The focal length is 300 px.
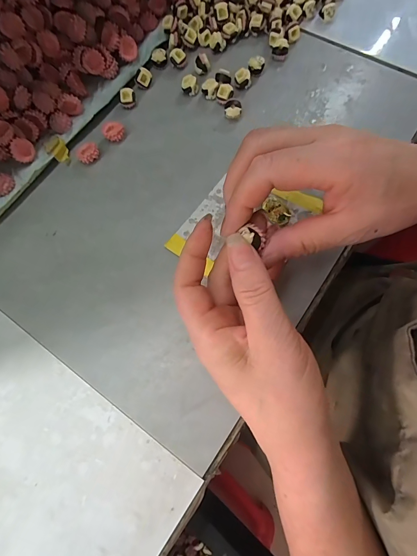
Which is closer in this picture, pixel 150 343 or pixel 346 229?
pixel 346 229

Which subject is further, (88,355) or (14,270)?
(14,270)

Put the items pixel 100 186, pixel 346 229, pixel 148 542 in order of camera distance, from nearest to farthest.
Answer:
pixel 346 229, pixel 148 542, pixel 100 186

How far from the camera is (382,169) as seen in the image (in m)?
0.159

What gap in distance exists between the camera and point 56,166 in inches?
11.42

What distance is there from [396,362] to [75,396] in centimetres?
22.5

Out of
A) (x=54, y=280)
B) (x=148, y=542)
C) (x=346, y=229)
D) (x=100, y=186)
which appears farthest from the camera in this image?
(x=100, y=186)

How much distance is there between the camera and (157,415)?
22.1cm

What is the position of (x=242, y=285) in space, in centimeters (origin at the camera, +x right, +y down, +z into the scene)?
(1.9, 0.4, 16.8)

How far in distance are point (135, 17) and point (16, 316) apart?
310 millimetres

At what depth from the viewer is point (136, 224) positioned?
0.877 ft

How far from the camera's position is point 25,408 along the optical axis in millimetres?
227

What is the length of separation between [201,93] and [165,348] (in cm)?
24.8

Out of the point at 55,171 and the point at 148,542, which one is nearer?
the point at 148,542

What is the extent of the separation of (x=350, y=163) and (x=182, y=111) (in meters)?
0.205

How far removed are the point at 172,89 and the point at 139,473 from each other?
0.343m

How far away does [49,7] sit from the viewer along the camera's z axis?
277 mm

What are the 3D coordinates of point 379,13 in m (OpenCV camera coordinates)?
(0.183, -0.283, 0.325)

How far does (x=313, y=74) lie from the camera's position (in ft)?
1.004

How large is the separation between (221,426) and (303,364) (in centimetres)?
9.1

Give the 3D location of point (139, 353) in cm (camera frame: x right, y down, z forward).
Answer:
(-5.3, 5.9, 23.4)

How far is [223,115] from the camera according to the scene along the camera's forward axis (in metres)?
0.294

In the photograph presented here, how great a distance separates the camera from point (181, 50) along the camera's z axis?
306 mm
